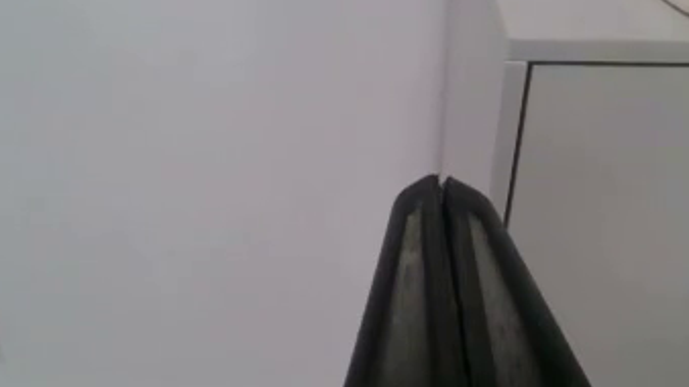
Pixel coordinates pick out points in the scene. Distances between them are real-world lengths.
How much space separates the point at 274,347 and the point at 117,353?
18.4 centimetres

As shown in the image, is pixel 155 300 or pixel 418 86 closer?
pixel 418 86

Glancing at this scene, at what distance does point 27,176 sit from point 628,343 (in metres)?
0.541

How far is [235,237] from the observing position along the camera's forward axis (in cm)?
66.6

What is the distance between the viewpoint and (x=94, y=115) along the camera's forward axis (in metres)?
0.594

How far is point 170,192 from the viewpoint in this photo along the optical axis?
2.090 feet

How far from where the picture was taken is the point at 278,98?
57.4 centimetres

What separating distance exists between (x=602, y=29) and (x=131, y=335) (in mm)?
644

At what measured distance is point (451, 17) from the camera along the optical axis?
0.500 meters

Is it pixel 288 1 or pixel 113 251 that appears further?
pixel 113 251

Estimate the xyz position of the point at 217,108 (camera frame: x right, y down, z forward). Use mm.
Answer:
(-109, -72, 585)

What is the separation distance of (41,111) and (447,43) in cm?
35.3

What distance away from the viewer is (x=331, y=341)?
749 mm

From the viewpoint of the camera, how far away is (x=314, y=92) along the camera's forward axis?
1.865 feet

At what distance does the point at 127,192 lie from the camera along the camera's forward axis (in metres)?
0.639

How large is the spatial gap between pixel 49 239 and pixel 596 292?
548 mm

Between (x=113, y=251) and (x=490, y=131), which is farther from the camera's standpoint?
(x=113, y=251)

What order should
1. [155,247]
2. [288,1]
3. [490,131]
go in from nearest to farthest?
[490,131] → [288,1] → [155,247]

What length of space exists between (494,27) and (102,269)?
1.776 ft

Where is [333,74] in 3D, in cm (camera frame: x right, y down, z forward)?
(-0.9, -9.8, 55.8)

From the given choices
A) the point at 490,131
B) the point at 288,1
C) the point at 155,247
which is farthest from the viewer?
the point at 155,247

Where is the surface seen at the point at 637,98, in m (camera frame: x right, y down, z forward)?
(0.119, -0.039, 0.264)

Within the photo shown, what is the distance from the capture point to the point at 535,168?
0.935 feet
